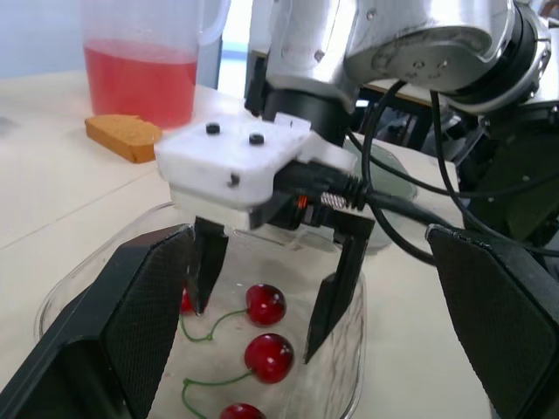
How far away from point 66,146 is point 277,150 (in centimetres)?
41.9

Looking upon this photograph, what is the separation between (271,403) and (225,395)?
29mm

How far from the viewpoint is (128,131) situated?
46.1cm

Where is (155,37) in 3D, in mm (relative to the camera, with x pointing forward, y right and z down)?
(482, -177, -246)

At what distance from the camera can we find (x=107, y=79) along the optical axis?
1.605ft

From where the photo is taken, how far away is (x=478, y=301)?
7.6cm

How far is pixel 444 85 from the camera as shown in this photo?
0.202 meters

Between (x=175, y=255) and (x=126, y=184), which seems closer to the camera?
(x=175, y=255)

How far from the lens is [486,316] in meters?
0.073

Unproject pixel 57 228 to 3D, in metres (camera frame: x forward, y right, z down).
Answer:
(0.312, -0.204, 0.016)

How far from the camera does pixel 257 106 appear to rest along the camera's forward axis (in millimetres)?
199

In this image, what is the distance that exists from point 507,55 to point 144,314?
0.234 metres

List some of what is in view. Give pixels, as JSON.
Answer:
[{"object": "clear bowl", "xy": [344, 367]}]

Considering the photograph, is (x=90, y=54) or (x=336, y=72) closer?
(x=336, y=72)

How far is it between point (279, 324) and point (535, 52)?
250mm

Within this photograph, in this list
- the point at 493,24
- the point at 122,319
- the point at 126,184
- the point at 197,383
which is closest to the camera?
the point at 122,319

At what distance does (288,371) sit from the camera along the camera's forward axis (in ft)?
0.728

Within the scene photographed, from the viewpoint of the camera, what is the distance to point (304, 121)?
0.582ft
